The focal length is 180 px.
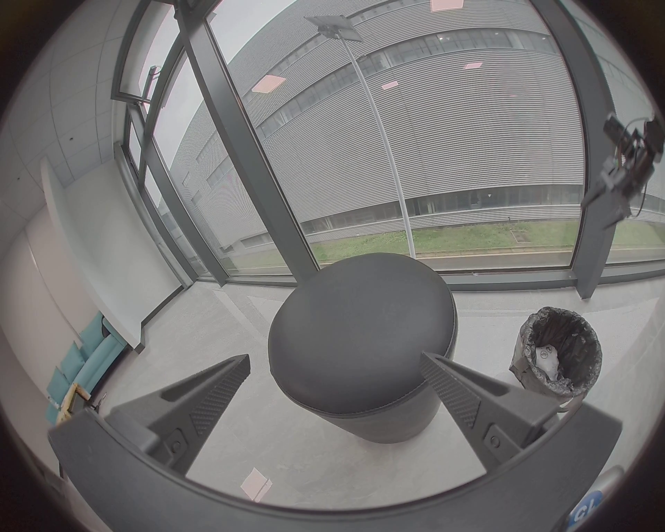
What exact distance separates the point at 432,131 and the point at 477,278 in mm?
634

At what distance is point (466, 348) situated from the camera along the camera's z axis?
510 mm

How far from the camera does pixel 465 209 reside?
0.586 meters

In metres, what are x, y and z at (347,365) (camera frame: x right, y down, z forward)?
(0.018, 0.117, 0.196)

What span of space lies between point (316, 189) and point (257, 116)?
502 millimetres

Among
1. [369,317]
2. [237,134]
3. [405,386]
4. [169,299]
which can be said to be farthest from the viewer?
[169,299]

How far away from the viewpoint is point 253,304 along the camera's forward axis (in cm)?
133.8

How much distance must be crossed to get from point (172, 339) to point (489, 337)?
7.878ft

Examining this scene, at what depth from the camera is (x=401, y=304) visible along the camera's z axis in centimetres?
24.0

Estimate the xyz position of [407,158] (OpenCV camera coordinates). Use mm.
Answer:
(284, -407, 583)

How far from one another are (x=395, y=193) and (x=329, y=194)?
310mm

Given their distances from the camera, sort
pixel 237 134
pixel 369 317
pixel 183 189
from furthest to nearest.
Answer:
pixel 183 189 → pixel 237 134 → pixel 369 317

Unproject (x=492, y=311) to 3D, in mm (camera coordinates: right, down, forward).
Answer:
(644, 178, 563)

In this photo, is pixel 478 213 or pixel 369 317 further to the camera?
pixel 478 213

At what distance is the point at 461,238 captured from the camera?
0.661 m

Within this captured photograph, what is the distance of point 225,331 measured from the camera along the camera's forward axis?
3.815 ft

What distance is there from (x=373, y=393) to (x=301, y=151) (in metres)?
0.906

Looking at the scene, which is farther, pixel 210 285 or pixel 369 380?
pixel 210 285

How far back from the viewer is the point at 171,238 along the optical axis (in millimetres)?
2317

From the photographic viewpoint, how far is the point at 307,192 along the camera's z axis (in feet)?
2.862

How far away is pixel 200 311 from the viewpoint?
1628mm

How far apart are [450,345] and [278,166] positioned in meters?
0.996

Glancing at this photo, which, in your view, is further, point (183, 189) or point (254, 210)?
point (183, 189)
